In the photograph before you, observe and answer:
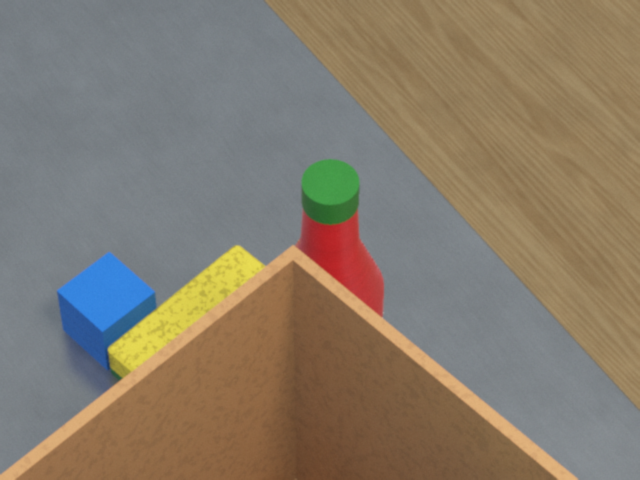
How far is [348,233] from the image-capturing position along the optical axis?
3.923 ft

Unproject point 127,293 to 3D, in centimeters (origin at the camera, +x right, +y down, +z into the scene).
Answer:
(-11.5, 3.2, 136.8)

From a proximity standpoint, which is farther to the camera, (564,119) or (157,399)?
(564,119)

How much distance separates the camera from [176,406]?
116.5 cm

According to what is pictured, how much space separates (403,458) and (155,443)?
0.437 feet

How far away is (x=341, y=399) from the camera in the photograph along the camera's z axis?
1.221 metres

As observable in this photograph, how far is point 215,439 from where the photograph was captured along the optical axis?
122.4cm

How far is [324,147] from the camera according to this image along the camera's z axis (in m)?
1.489

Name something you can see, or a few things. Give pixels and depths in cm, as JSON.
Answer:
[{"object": "block", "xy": [103, 305], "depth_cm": 136.3}]

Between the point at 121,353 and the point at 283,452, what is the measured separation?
126 mm

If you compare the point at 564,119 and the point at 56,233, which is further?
the point at 564,119

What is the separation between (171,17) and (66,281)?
228 mm

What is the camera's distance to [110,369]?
138.6 cm

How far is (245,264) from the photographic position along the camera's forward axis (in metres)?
1.400

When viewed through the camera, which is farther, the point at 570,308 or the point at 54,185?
the point at 570,308

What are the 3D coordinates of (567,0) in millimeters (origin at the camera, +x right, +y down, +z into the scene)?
(306, -296, 2825)

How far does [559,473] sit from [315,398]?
19.8cm

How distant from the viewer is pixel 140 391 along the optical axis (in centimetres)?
112.6
